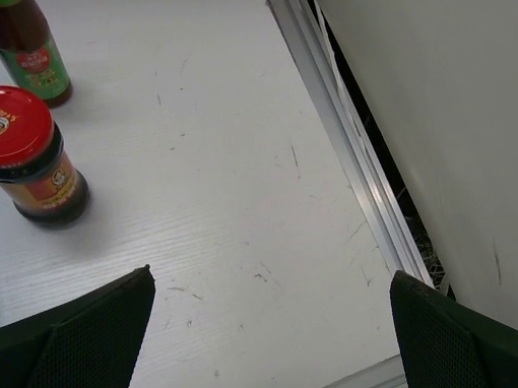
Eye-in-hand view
Straight-line distance, gripper fingertips to the red lid at (x=6, y=120) in m?
Answer:
About 0.255m from the red lid at (x=6, y=120).
Straight-line distance, gripper fingertips to the sauce bottle at (x=13, y=21) in m?
Answer:
About 0.355m from the sauce bottle at (x=13, y=21).
